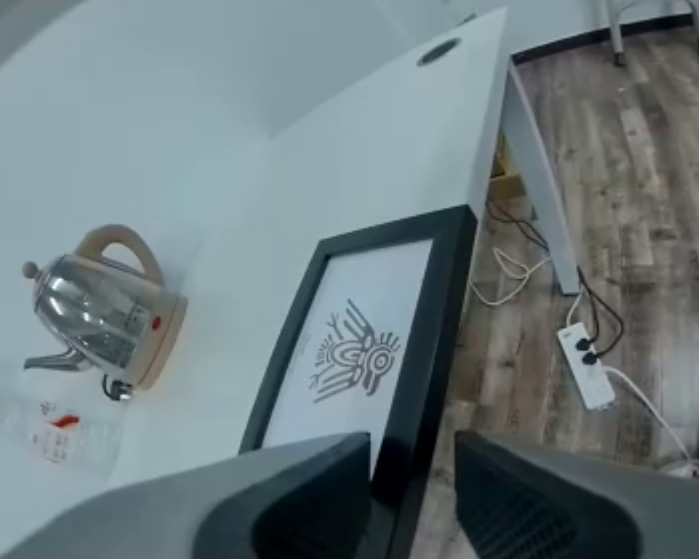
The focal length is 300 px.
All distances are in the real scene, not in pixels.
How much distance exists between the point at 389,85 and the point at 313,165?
150 millimetres

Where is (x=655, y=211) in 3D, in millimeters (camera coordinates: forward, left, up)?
(665, -989, 246)

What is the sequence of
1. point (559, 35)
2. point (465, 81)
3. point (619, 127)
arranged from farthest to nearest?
1. point (559, 35)
2. point (619, 127)
3. point (465, 81)

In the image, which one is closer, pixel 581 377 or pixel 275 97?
pixel 581 377

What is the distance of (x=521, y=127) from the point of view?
1.790ft

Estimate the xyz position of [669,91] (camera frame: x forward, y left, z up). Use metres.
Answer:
(0.758, -1.387, 0.913)

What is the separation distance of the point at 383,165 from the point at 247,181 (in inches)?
17.71

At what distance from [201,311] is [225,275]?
0.188 feet

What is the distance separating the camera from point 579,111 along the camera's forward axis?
1074 mm

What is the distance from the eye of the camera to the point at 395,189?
209 mm

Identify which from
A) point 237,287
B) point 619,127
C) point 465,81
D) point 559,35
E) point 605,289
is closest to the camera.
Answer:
point 465,81

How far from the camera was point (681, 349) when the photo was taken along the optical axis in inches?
18.45

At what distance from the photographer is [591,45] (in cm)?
121.9

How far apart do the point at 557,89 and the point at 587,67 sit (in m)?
0.271

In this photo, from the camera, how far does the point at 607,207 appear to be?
80.0cm

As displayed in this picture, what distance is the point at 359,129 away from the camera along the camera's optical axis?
0.335 metres

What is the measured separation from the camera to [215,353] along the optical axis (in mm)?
293

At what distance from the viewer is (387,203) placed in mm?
206

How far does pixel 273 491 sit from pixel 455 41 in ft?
1.514

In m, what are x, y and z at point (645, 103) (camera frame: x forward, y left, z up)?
(0.831, -1.267, 0.836)

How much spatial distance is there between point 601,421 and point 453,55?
2.771 ft

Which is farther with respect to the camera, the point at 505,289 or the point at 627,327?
the point at 505,289

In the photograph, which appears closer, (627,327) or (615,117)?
(627,327)
